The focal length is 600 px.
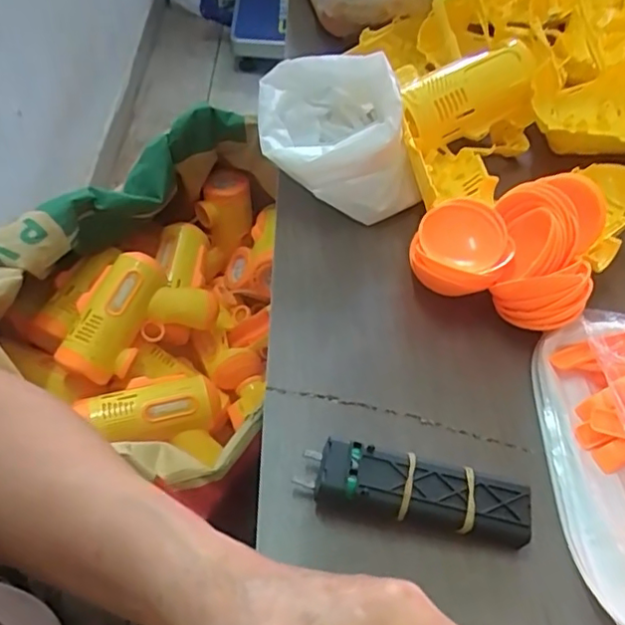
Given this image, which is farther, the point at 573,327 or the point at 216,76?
the point at 216,76

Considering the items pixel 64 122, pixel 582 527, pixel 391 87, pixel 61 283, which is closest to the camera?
pixel 582 527

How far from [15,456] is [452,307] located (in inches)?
10.82

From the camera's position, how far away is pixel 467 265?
0.376 m

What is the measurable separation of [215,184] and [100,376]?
0.892 ft

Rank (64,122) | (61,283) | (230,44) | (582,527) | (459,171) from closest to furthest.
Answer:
(582,527) → (459,171) → (61,283) → (64,122) → (230,44)

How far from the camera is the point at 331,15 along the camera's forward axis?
56.7 cm

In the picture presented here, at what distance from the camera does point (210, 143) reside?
26.32 inches

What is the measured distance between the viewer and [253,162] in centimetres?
70.0

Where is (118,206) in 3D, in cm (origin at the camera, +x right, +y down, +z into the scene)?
(-20.4, -11.1, 63.1)

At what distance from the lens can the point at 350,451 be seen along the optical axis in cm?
31.2

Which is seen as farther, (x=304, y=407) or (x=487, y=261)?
(x=487, y=261)

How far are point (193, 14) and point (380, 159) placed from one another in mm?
1800

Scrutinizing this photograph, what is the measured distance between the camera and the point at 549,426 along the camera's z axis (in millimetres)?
351

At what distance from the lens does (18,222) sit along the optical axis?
576mm

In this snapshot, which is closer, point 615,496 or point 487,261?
point 615,496

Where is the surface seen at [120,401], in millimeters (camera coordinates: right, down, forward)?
(-186, 86, 581)

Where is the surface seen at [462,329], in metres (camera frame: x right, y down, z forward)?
(0.099, 0.012, 0.396)

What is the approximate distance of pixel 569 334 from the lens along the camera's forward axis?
37.9 centimetres

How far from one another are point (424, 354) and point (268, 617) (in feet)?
0.735

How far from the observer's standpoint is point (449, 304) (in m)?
0.407

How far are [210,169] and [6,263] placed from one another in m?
0.246
